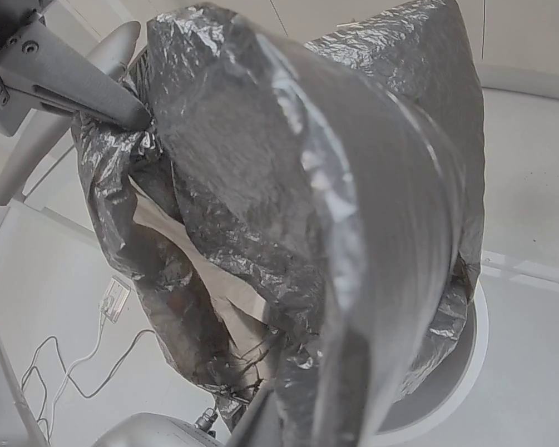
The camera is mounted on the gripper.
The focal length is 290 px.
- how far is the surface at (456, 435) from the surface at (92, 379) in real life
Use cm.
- 91.3 centimetres.
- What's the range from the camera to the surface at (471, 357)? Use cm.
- 20.5 centimetres.
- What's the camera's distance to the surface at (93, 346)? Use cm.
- 75.0 centimetres.
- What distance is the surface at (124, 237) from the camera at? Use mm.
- 122 millimetres.
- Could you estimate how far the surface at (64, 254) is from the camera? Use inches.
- 41.3 inches.
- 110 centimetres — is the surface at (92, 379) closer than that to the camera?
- Yes.
